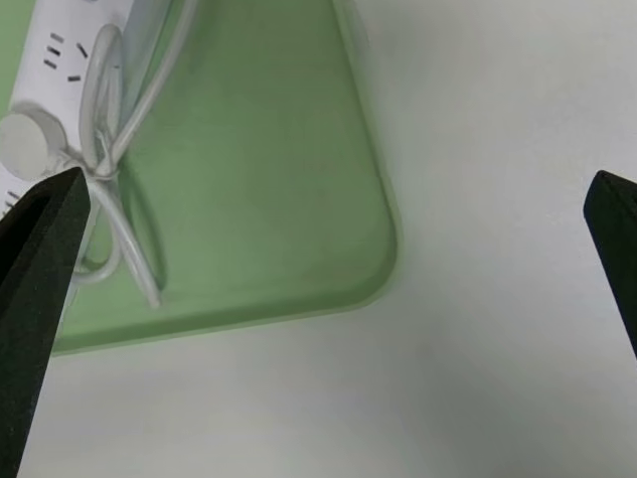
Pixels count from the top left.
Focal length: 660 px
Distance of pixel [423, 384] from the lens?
31.8 cm.
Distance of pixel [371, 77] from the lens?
28.6 cm.
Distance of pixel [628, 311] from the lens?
10.6 cm.
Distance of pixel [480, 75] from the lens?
27.3 cm.
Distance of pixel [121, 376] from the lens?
37.5 cm.
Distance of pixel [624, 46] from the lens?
25.5 cm.
